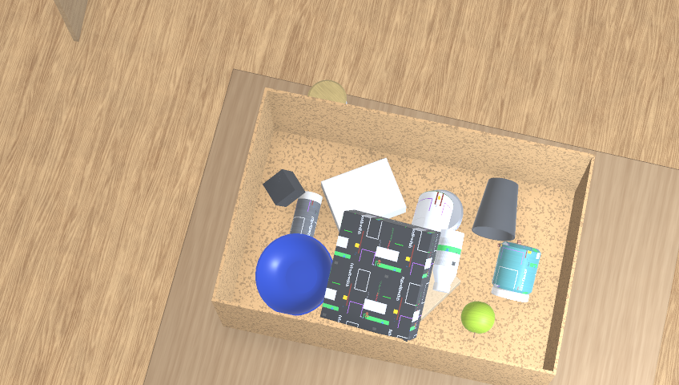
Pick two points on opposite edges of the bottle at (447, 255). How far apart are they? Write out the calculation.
Actual size ≈ 11.1 cm
Edges: (440, 291), (453, 230)
Size in pixels = sqrt((453 - 440)^2 + (291 - 230)^2) = 62 px
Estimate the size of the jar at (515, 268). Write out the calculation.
Actual size ≈ 10.1 cm
Edges: (508, 299), (521, 245)
Size in pixels = sqrt((521 - 508)^2 + (299 - 245)^2) = 56 px
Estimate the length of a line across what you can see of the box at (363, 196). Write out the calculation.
Actual size ≈ 13.5 cm
Edges: (330, 209), (397, 184)
Size in pixels = sqrt((397 - 330)^2 + (209 - 184)^2) = 72 px
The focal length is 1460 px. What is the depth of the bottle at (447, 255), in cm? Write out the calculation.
Depth = focal length * actual size / size in pixels = 1460 * 11.1 / 62 = 261.4 cm
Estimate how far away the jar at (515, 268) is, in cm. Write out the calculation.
Depth = focal length * actual size / size in pixels = 1460 * 10.1 / 56 = 263.3 cm
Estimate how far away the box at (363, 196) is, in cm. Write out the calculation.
Depth = focal length * actual size / size in pixels = 1460 * 13.5 / 72 = 273.8 cm
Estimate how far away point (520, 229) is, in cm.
276.8
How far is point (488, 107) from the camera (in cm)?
384.1
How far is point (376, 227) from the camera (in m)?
2.501
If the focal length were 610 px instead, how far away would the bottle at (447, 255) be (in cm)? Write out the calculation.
Depth = focal length * actual size / size in pixels = 610 * 11.1 / 62 = 109.2 cm
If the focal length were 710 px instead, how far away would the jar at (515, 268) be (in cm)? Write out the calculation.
Depth = focal length * actual size / size in pixels = 710 * 10.1 / 56 = 128.1 cm
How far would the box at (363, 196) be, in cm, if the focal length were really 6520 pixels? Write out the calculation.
Depth = focal length * actual size / size in pixels = 6520 * 13.5 / 72 = 1222.5 cm
